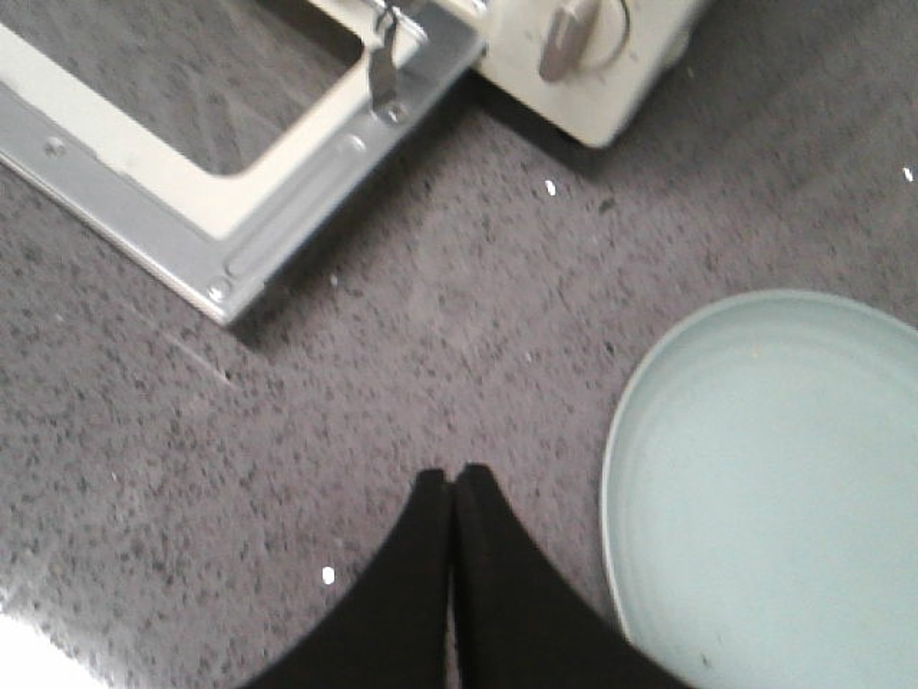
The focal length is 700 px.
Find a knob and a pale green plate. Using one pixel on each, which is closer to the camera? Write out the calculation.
Knob: at (574, 38), depth ≈ 25.1 cm
Pale green plate: at (775, 472), depth ≈ 28.6 cm
Depths: 25.1 < 28.6
Closer to the camera: knob
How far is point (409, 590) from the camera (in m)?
0.08
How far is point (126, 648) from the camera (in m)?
0.22
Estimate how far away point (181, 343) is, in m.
0.26
